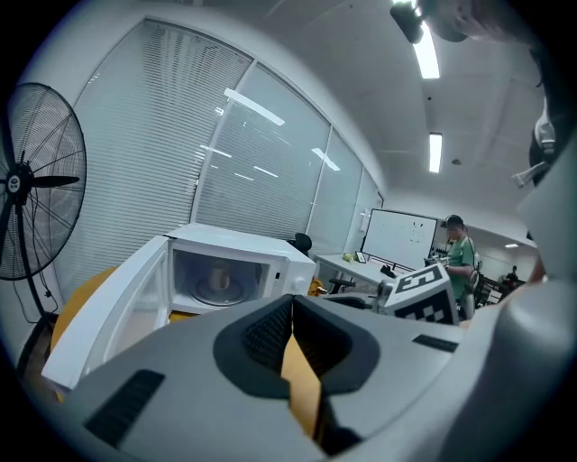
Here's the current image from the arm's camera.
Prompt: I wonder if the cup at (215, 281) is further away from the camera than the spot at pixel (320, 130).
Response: no

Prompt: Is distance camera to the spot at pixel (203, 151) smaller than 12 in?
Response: no

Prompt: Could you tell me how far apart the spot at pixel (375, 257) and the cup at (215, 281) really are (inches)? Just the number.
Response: 106.3

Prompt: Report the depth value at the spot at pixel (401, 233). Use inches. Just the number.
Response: 80.5

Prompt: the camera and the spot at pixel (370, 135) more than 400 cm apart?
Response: no

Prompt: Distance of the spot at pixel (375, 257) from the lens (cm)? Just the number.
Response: 232.1

